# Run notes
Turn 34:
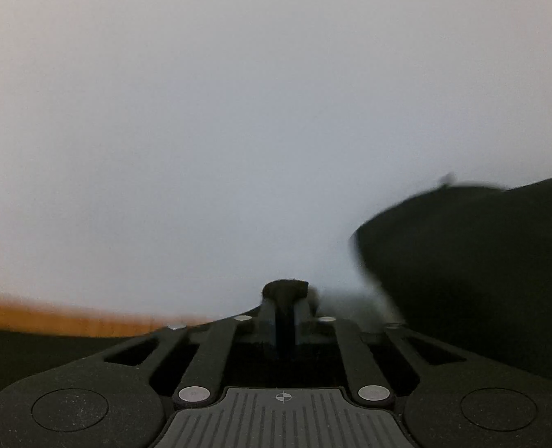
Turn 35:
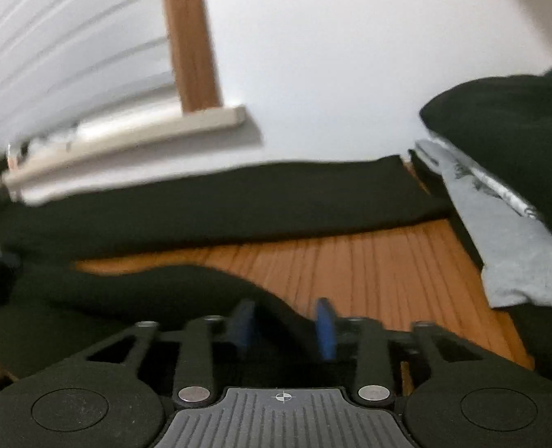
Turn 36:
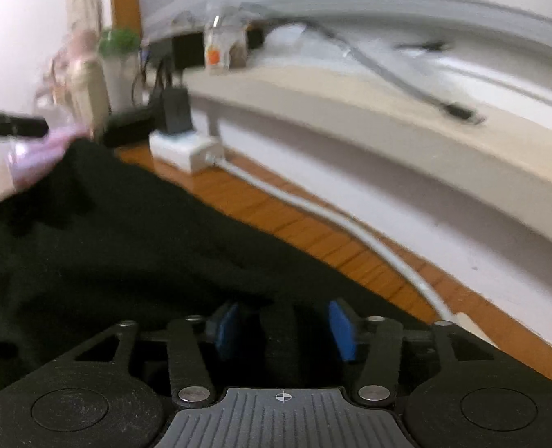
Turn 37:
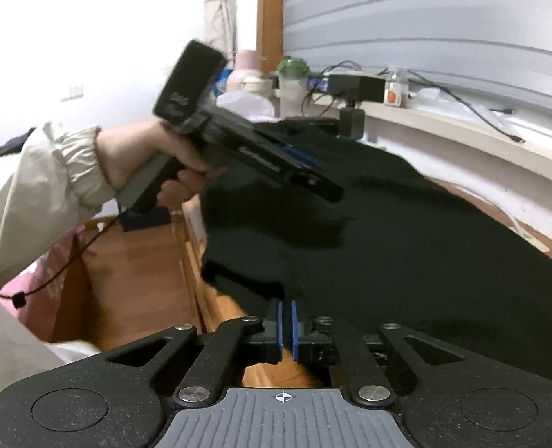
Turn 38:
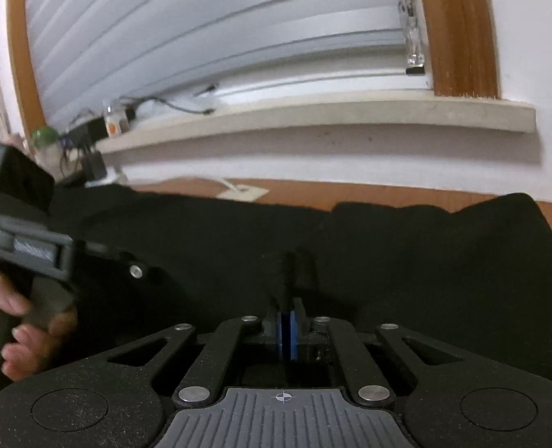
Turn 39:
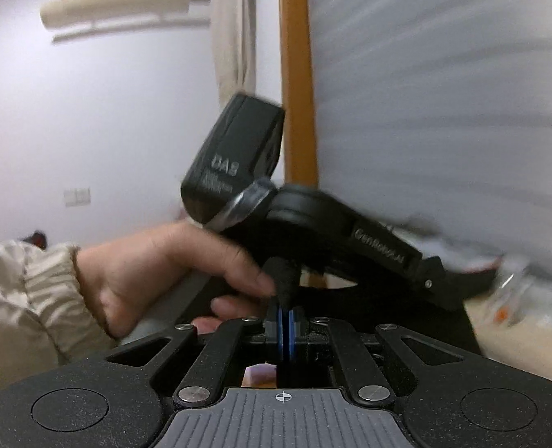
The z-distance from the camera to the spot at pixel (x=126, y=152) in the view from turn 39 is 1474 mm.
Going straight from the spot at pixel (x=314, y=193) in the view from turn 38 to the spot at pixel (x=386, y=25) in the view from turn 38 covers 260 mm.
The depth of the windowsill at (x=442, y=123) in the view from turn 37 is 415 mm.
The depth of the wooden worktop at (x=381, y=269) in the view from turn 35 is 233 mm.
